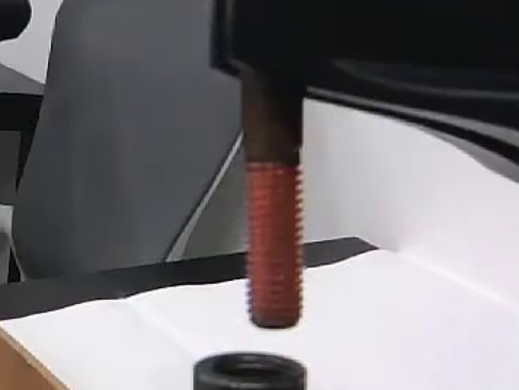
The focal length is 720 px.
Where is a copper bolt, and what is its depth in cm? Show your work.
Pixel: (271, 106)
Endpoints: (271, 83), (271, 328)
Apparent span = 328 − 83 = 245 px
Physical span ≈ 3.7 cm
Distance = focal length × physical span ÷ apparent span = 720 × 3.7 ÷ 245 = 10.9 cm
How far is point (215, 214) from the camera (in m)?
1.05
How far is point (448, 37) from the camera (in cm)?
9.8
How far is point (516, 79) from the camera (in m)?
0.10
